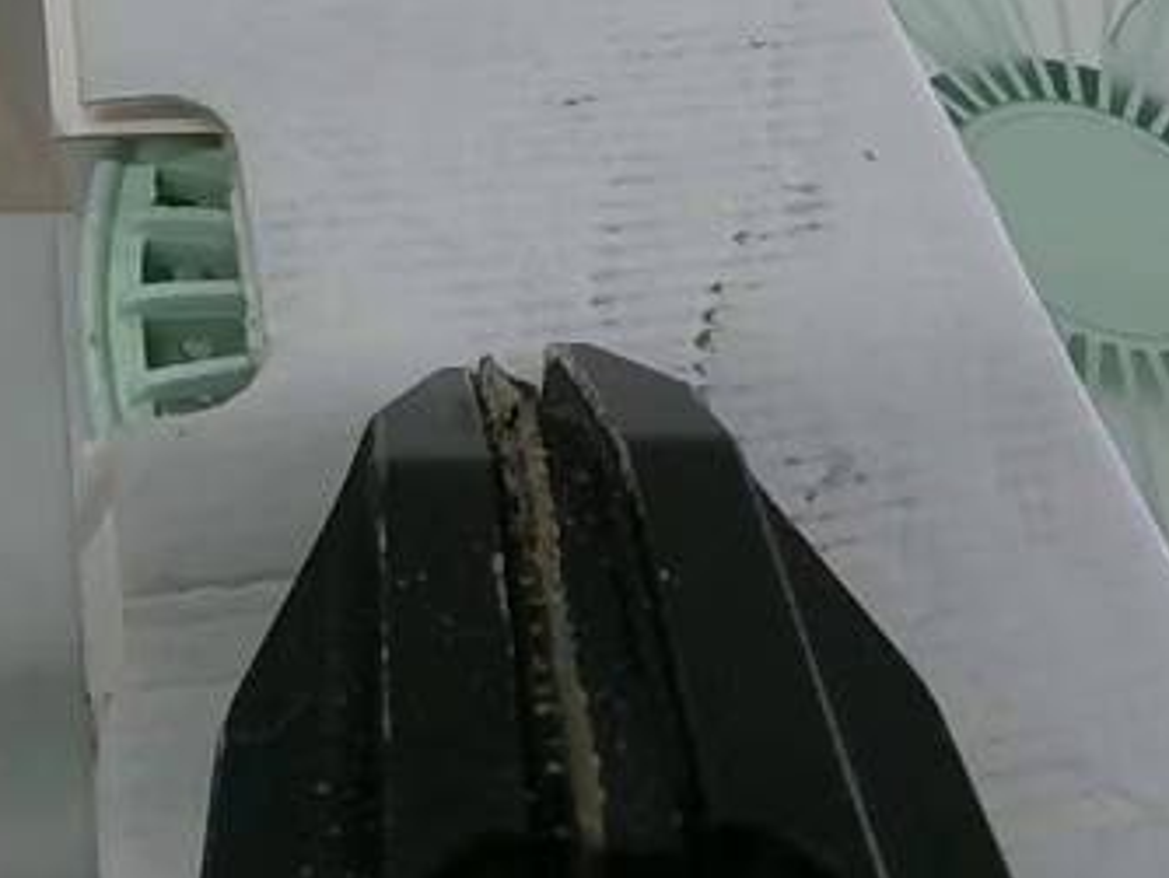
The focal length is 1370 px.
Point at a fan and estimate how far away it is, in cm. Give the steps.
Location: (159, 330)
Edges: (83, 288), (251, 280)
Apparent size = √((251 - 83)² + (288 - 280)²) = 168 px
True size ≈ 1.4 cm
Depth = focal length × true size / apparent size = 1370 × 1.4 / 168 = 11.4 cm
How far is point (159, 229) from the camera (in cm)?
11.4
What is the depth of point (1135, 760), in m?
0.096
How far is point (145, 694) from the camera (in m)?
0.093
